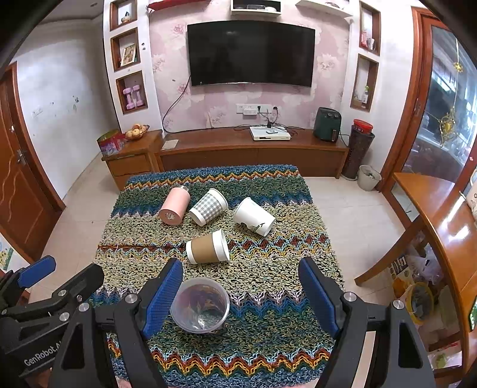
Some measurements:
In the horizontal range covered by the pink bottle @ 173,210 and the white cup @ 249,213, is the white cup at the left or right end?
right

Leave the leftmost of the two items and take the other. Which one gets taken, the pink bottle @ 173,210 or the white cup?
the white cup

